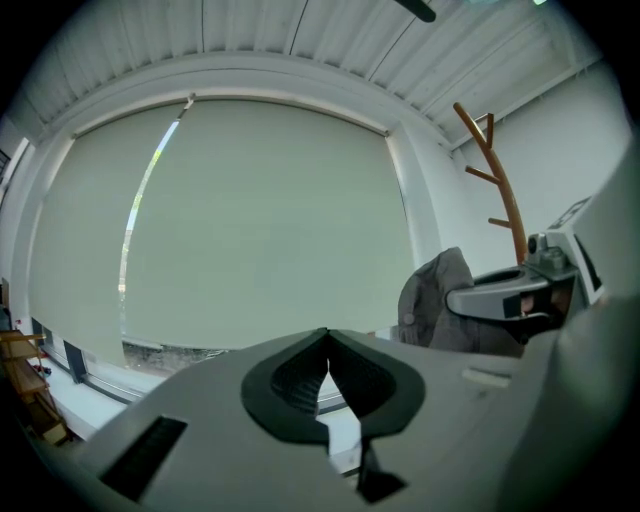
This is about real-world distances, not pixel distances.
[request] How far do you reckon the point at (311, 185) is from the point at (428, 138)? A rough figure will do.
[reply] I'd say 1544 mm.
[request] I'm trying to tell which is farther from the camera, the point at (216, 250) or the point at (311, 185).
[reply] The point at (311, 185) is the more distant one.
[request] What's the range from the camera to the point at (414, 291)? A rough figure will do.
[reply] Approximately 171 mm.
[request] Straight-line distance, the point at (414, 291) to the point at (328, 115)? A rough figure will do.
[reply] 1479 mm
